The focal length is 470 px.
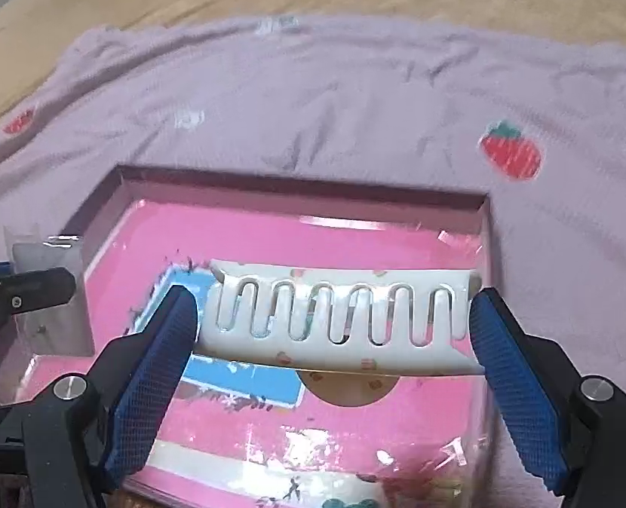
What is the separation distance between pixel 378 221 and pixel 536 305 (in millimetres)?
125

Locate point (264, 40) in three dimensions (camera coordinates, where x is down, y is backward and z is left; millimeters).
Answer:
(-265, -534, 63)

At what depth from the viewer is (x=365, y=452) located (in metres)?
0.230

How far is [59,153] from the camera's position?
1.392 feet

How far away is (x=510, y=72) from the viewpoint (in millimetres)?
436

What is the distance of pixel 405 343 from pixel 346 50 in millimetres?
463

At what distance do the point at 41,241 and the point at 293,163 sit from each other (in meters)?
0.226

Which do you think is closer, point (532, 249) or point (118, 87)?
point (532, 249)

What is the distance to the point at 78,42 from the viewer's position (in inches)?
24.17

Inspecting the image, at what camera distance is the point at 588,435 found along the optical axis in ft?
0.201

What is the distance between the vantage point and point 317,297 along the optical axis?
0.116 metres

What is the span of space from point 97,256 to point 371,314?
301mm

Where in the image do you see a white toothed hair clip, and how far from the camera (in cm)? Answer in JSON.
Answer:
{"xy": [338, 319], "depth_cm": 11.3}

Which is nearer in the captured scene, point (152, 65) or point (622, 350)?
point (622, 350)

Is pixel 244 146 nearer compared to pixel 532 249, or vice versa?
pixel 532 249

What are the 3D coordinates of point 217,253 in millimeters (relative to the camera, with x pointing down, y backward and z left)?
(1, -335, 70)

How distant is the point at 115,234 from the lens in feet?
1.185

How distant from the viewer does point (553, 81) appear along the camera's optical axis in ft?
1.362
